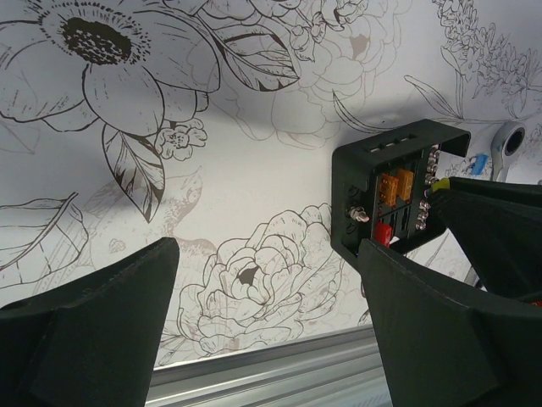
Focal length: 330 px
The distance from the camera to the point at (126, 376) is 0.098 meters.
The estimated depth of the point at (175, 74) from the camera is 0.143 meters.
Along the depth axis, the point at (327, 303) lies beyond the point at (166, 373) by 0.055 meters.
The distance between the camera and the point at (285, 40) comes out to 0.160 meters.
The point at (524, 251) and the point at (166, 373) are 0.243 meters apart.
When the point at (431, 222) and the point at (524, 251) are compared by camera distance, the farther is the point at (431, 222).
